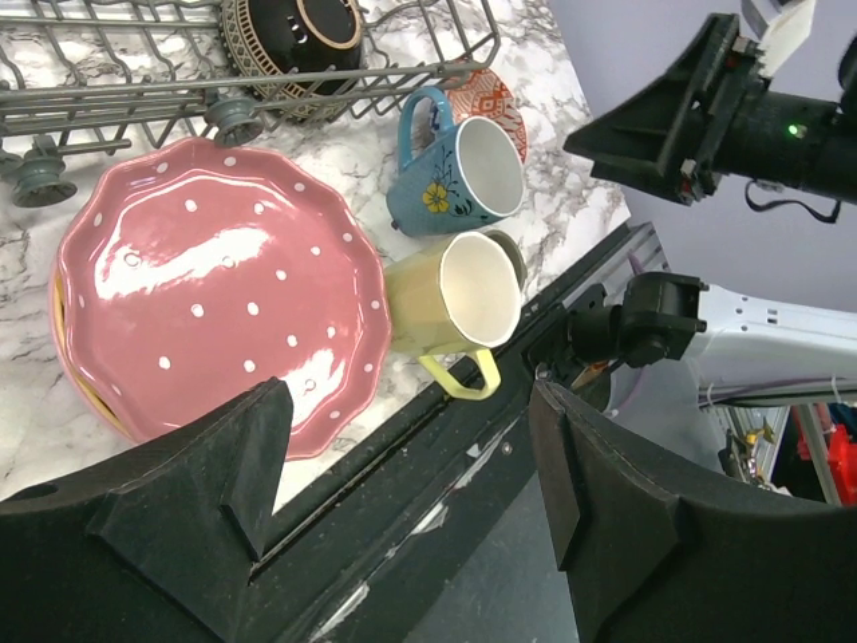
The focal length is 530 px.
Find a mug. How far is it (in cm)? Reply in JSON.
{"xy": [445, 288], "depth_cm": 37.2}
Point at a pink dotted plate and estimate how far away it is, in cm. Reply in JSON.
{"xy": [218, 271], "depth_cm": 31.0}
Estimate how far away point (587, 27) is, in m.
0.746
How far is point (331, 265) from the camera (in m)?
0.364
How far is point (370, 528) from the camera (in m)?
0.409
